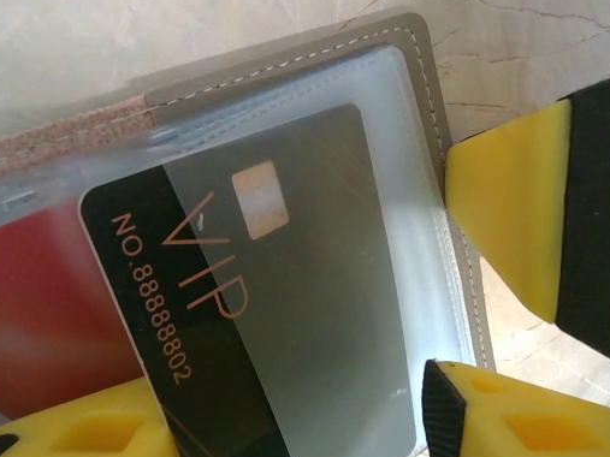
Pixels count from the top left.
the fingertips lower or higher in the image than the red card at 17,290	lower
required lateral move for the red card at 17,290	left
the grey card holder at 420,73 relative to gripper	right 20 millimeters; up 53 millimeters; forward 36 millimeters
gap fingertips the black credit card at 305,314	18 millimeters
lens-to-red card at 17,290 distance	71 millimeters
